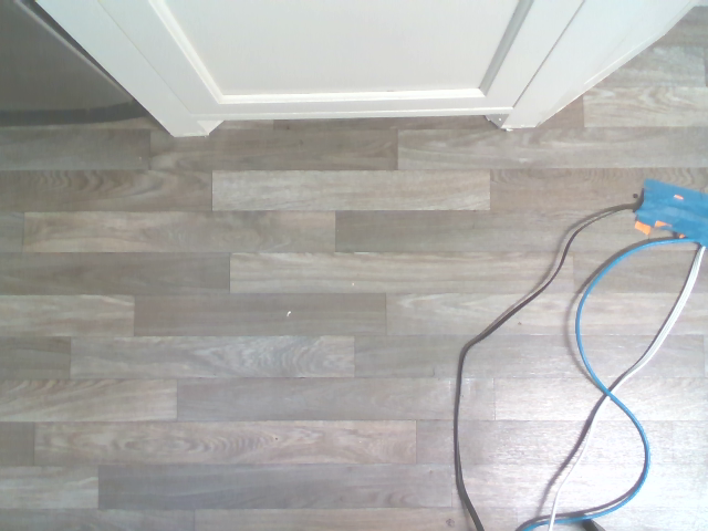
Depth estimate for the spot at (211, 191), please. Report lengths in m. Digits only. 1.068
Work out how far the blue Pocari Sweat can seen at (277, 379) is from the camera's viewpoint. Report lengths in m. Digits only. Blue Pocari Sweat can not visible
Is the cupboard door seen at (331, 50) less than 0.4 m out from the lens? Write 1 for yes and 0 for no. 0
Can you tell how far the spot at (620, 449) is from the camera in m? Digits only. 1.038
